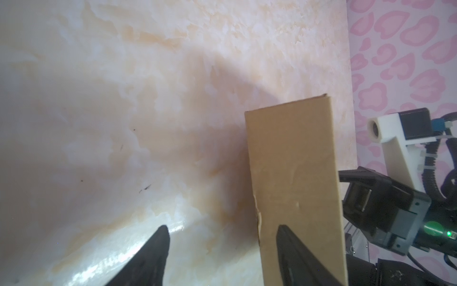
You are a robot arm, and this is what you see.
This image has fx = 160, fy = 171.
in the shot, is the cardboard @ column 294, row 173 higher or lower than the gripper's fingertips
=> higher
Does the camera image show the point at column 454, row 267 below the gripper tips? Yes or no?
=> yes
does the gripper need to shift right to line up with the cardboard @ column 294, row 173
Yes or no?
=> yes
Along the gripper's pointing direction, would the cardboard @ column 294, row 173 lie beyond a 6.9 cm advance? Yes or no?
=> no
